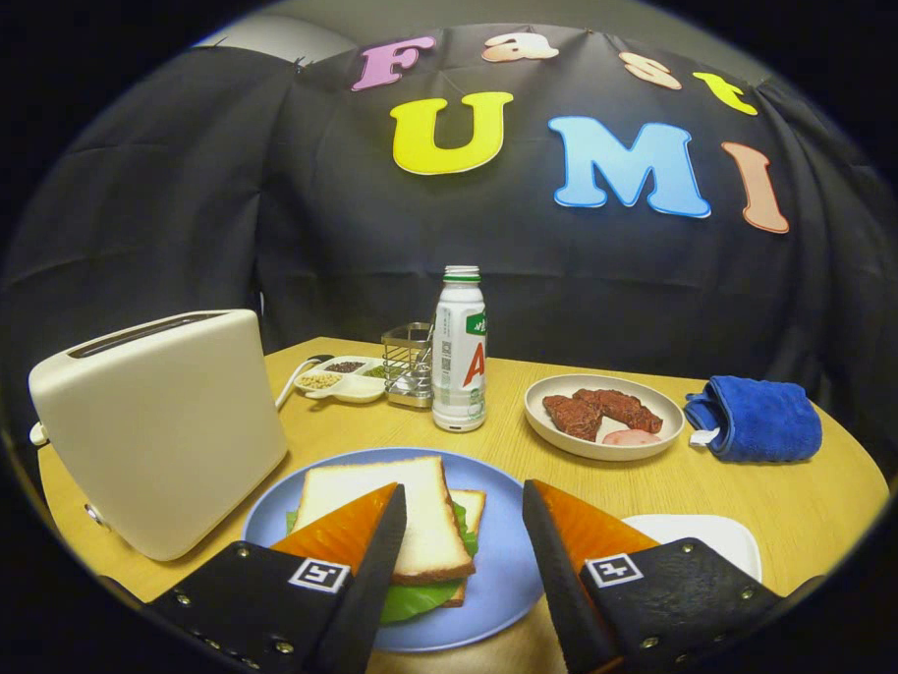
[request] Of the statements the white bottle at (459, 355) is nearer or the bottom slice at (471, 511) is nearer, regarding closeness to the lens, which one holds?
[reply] the bottom slice is nearer
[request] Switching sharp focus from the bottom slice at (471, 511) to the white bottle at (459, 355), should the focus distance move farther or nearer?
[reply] farther
